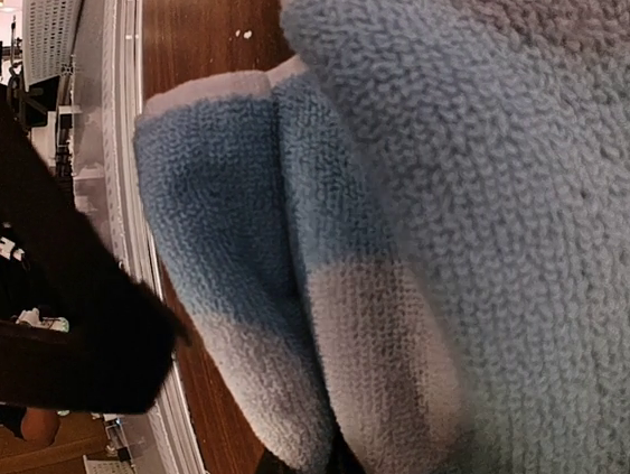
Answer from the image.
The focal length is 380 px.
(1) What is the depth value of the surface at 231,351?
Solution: By my estimate, the surface at 231,351 is 0.068 meters from the camera.
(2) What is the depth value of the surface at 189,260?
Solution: By my estimate, the surface at 189,260 is 0.067 meters from the camera.
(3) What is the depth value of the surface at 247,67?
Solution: By my estimate, the surface at 247,67 is 0.111 meters from the camera.
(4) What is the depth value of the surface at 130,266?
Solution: By my estimate, the surface at 130,266 is 0.264 meters from the camera.
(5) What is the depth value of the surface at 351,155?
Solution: By my estimate, the surface at 351,155 is 0.061 meters from the camera.
